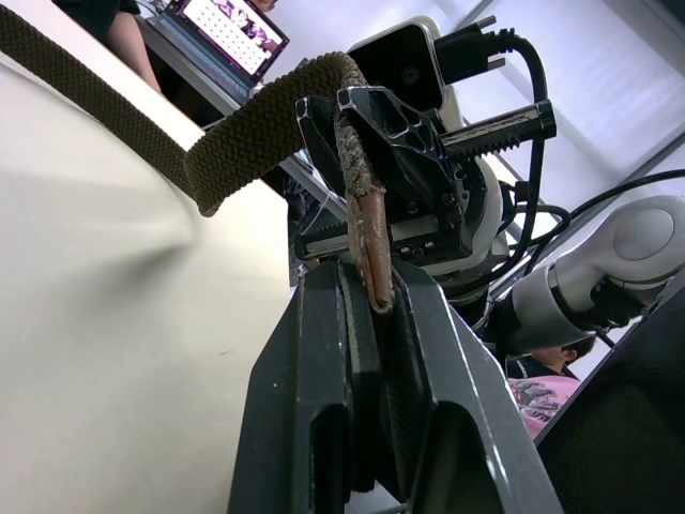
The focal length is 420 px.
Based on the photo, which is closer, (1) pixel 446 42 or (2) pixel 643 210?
(1) pixel 446 42

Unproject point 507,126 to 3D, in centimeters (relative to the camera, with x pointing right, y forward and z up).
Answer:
(5.9, 14.6, 4.4)

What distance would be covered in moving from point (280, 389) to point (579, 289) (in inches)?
12.17

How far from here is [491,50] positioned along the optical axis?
0.170m

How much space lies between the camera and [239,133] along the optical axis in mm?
167

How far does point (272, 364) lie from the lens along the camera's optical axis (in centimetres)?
6.3

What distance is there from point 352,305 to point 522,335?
12.54 inches

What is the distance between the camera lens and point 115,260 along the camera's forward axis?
0.211 metres

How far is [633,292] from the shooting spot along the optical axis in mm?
284

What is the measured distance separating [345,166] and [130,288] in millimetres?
161

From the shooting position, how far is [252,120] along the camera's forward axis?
0.162 m

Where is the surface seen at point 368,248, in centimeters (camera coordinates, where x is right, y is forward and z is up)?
(0.5, 7.6, 0.1)

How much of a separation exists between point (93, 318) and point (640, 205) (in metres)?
0.350

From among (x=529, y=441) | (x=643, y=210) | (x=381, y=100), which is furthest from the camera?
(x=643, y=210)

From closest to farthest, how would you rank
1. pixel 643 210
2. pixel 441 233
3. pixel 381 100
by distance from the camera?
pixel 381 100
pixel 441 233
pixel 643 210

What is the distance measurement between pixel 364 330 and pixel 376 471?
0.075 ft

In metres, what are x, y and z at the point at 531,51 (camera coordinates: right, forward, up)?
(0.078, 0.168, 0.082)

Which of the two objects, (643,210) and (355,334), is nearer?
(355,334)

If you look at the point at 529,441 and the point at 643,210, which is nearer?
the point at 529,441

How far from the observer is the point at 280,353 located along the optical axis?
6.4 cm

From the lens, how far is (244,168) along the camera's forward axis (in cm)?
17.4

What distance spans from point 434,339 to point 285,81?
122 millimetres

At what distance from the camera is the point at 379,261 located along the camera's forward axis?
0.074 metres
